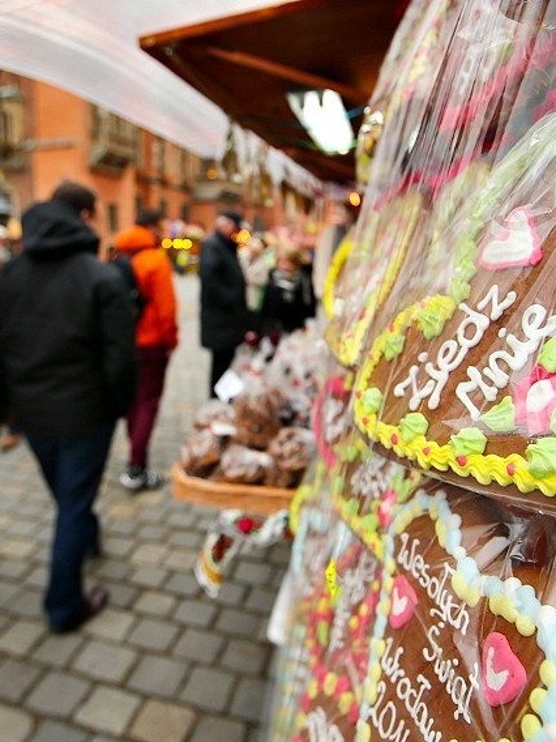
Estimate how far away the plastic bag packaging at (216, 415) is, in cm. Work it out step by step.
Endpoints: (194, 417), (233, 412)
Physical span ≈ 19.2 cm
Span in pixels = √((233 − 194)² + (417 − 412)²) = 39 px
Focal length ≈ 490 px
Depth = focal length × physical span ÷ span in pixels = 490 × 19.2 ÷ 39 = 241.2 cm
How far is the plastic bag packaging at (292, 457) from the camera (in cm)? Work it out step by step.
Endpoints: (289, 426), (289, 488)
Physical span ≈ 25.3 cm
Span in pixels = 488 − 426 = 62 px
Depth = focal length × physical span ÷ span in pixels = 490 × 25.3 ÷ 62 = 200.0 cm
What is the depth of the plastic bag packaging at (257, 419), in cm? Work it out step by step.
Endpoints: (265, 389), (265, 450)
Physical span ≈ 27.9 cm
Span in pixels = 450 − 389 = 61 px
Depth = focal length × physical span ÷ span in pixels = 490 × 27.9 ÷ 61 = 224.1 cm
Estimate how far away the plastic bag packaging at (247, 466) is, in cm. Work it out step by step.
Endpoints: (218, 463), (273, 463)
Physical span ≈ 21.9 cm
Span in pixels = 273 − 218 = 55 px
Depth = focal length × physical span ÷ span in pixels = 490 × 21.9 ÷ 55 = 195.1 cm
